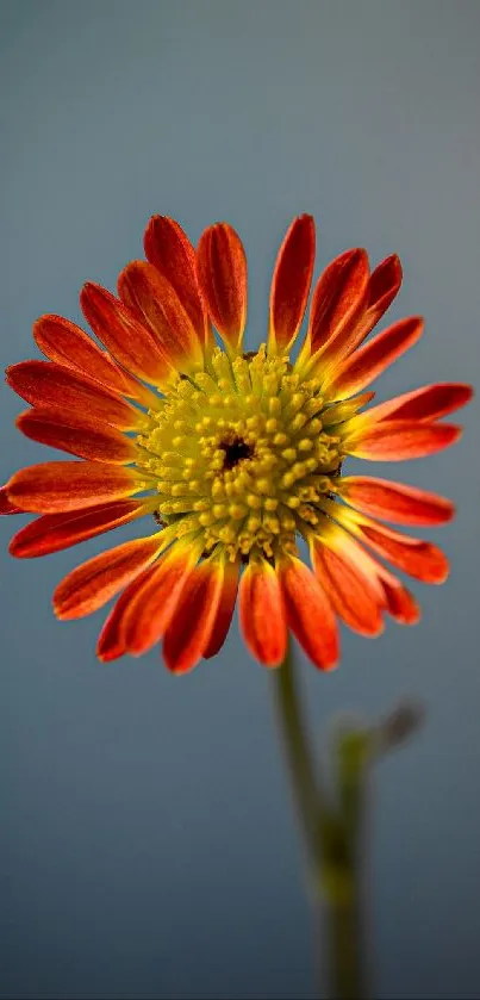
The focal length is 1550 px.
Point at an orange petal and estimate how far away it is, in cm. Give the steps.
Pixel: (74, 527)
Opposite edges: (8, 547), (153, 503)
Apparent size = sqrt((153 - 8)**2 + (547 - 503)**2) = 152 px
Physical size ~ 1.3 cm
Depth = focal length * physical size / apparent size = 1550 * 1.3 / 152 = 13.3 cm
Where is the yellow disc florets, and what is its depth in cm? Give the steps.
Pixel: (242, 453)
Opposite edges: (237, 358), (247, 556)
Apparent size = sqrt((247 - 237)**2 + (556 - 358)**2) = 198 px
Physical size ~ 1.7 cm
Depth = focal length * physical size / apparent size = 1550 * 1.7 / 198 = 13.3 cm
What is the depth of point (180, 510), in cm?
13.7
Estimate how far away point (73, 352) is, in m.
0.136
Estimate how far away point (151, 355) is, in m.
0.140
